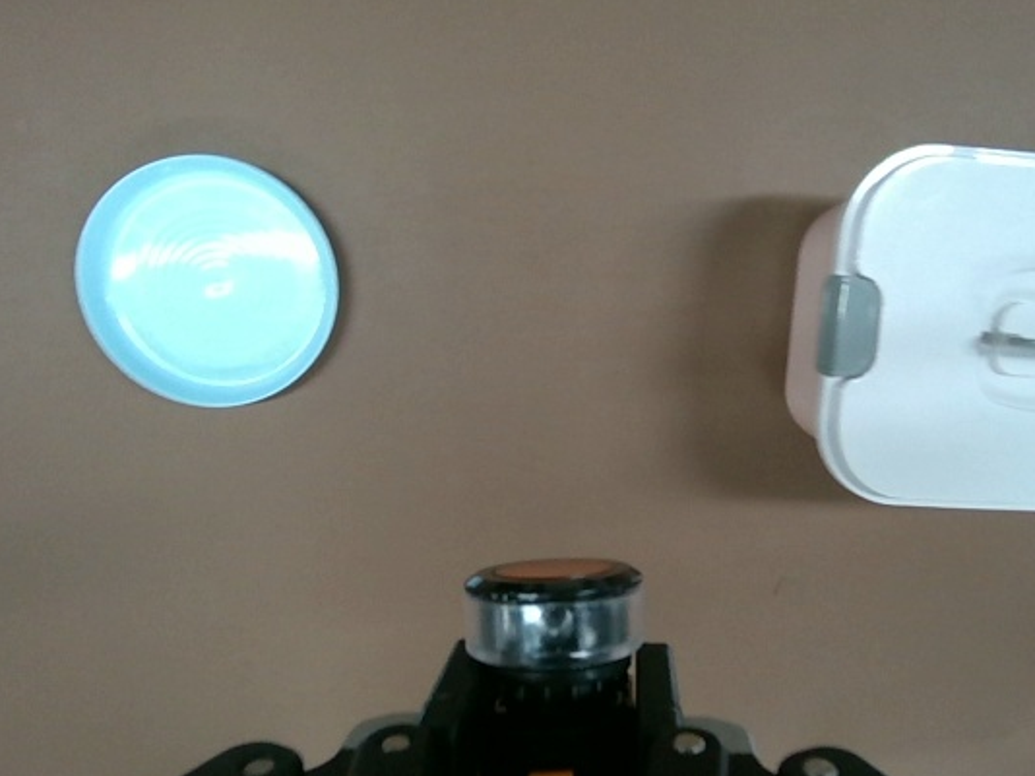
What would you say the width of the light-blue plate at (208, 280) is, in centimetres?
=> Just about 18.9 cm.
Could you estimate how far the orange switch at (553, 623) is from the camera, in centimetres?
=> Around 13.8 cm.
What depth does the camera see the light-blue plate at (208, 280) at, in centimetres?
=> The light-blue plate at (208, 280) sits about 57.1 cm away.
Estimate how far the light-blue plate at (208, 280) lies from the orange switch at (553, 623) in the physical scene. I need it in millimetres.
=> The distance is about 544 mm.
